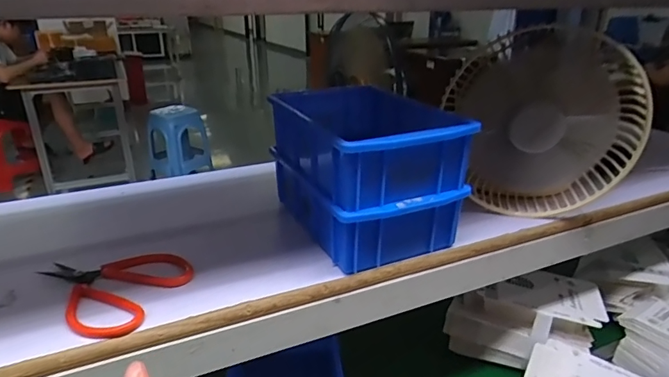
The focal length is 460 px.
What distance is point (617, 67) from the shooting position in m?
0.467

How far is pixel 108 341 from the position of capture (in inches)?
12.78

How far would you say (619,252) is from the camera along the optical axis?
25.53 inches

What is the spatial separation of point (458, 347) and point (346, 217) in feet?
1.125

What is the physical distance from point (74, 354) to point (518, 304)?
49.1 cm

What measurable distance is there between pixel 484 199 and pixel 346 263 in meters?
0.205

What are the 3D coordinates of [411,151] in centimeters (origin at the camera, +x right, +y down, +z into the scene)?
(6.2, -3.0, 36.8)

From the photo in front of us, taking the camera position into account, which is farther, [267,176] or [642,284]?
[642,284]

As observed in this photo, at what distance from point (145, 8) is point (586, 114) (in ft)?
1.466

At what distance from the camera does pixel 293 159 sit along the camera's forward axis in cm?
46.0

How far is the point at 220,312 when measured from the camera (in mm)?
353

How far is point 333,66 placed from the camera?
1211 millimetres

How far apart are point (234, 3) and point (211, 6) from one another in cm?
1.5

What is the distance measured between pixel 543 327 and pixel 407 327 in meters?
0.172

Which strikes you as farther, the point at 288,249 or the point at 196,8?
the point at 288,249

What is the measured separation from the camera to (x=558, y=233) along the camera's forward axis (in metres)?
0.486

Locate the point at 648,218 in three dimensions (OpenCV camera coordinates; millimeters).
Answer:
(384, 36, 560)

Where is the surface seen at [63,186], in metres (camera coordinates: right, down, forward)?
(-1.515, -0.013, 2.553)

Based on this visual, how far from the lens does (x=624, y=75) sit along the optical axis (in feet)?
1.490

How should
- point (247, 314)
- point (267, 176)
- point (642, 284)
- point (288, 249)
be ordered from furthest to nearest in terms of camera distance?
point (642, 284)
point (267, 176)
point (288, 249)
point (247, 314)

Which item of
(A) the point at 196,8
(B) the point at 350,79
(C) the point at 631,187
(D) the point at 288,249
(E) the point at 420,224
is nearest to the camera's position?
(A) the point at 196,8

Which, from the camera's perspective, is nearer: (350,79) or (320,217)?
(320,217)

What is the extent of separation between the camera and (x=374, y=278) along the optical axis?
0.408 meters
